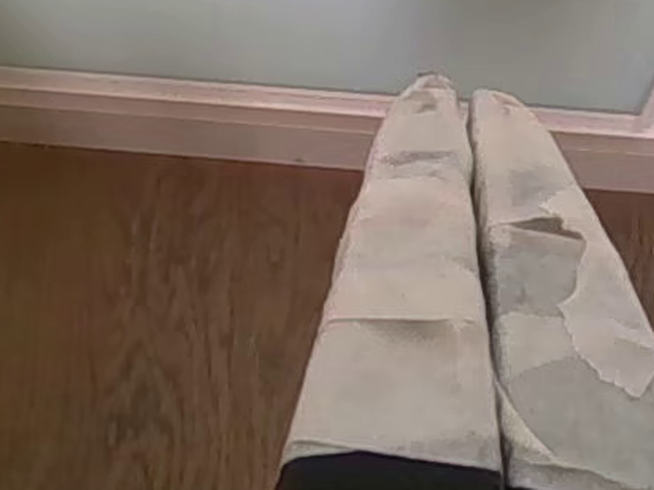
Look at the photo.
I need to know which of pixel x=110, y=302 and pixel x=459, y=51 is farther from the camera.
Pixel x=110, y=302
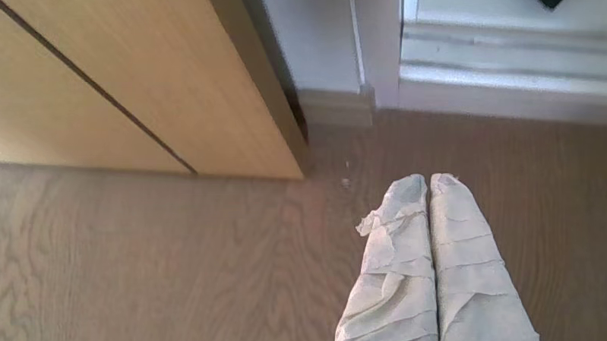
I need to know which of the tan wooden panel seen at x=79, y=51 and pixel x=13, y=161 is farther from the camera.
Pixel x=13, y=161
